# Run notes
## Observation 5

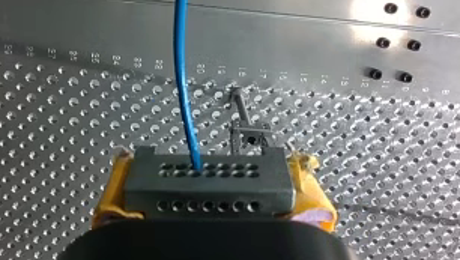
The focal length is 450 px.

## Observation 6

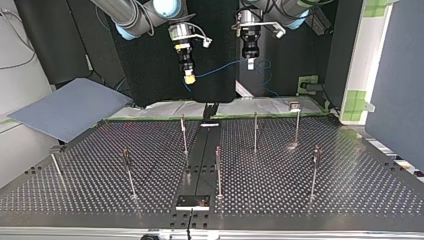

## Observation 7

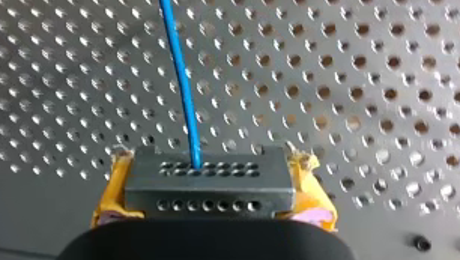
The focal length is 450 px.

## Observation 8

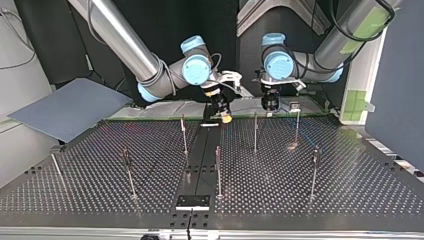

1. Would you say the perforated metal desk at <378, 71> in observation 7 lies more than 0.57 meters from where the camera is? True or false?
False.
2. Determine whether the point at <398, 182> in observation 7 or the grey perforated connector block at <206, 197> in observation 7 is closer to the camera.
The grey perforated connector block at <206, 197> in observation 7.
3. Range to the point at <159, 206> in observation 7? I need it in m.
Roughly 0.111 meters.
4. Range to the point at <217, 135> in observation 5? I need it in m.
Roughly 0.480 meters.
